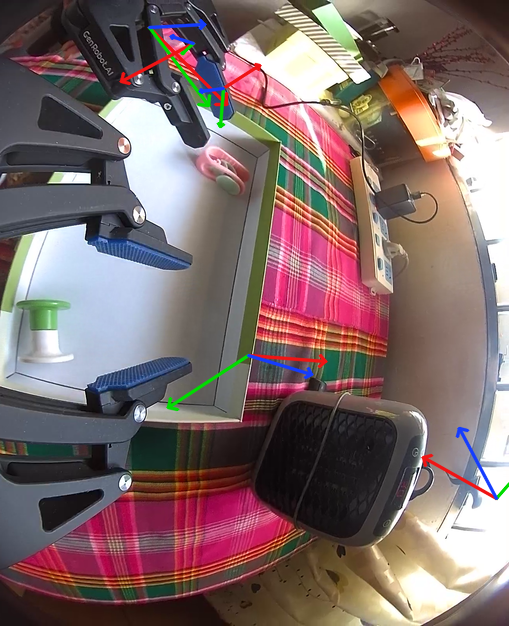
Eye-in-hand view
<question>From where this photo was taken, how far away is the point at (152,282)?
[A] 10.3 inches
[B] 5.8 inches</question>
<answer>B</answer>
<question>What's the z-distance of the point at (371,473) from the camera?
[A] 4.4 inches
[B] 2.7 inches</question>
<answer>A</answer>
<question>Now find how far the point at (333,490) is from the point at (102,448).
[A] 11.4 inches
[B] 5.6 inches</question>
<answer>B</answer>
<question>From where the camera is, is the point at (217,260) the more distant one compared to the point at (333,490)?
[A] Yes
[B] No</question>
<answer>A</answer>
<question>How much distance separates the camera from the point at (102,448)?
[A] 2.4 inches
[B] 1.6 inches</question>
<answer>A</answer>
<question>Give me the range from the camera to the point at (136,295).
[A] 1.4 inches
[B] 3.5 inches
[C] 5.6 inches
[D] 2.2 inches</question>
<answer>C</answer>
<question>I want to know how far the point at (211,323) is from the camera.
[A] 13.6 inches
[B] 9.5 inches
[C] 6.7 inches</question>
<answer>C</answer>
